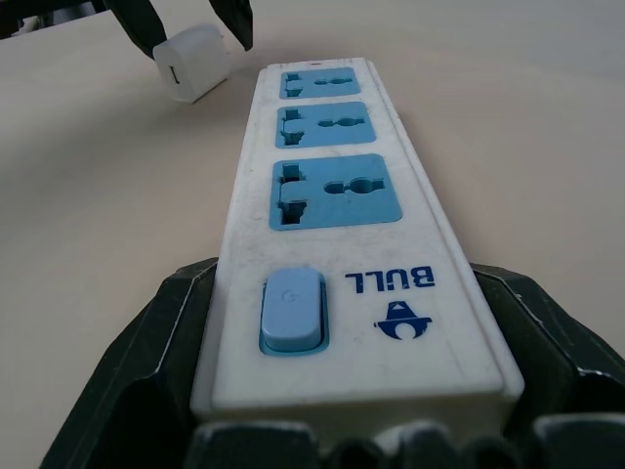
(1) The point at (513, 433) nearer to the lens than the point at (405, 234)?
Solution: Yes.
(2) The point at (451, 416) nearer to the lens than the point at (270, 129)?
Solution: Yes.
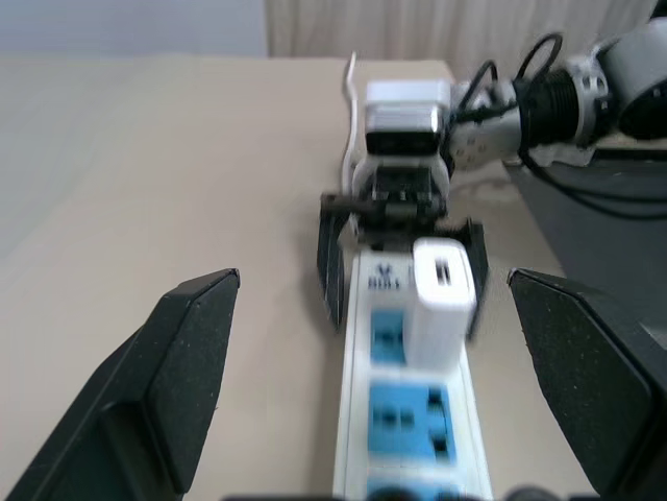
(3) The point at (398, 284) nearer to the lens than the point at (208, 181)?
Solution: Yes.
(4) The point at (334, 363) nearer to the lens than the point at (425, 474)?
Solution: No.
